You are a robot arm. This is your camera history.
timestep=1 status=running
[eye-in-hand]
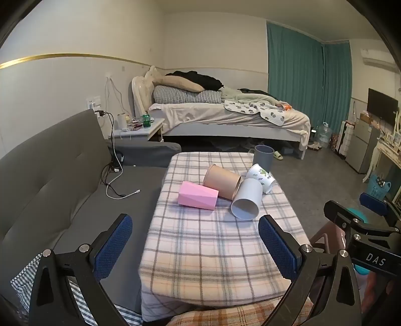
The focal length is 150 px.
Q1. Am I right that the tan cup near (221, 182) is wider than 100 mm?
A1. No

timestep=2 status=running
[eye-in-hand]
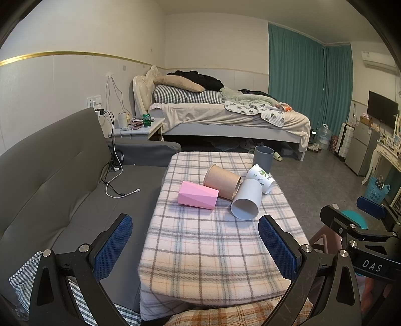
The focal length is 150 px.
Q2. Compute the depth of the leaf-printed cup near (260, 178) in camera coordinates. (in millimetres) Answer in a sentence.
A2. In camera coordinates, the leaf-printed cup near (260, 178) has a depth of 437 mm.

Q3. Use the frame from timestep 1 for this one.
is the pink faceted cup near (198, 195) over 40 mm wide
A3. Yes

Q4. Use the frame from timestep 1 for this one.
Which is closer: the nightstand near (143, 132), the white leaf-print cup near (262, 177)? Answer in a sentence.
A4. Checking the nightstand near (143, 132) against the white leaf-print cup near (262, 177), the one with less depth is the white leaf-print cup.

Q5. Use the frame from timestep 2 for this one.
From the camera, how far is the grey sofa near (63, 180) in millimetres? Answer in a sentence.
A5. The grey sofa near (63, 180) lies at roughly 554 mm from the camera.

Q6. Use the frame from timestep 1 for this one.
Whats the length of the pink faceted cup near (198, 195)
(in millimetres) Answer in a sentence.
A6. At its longest, the pink faceted cup near (198, 195) measures roughly 98 mm.

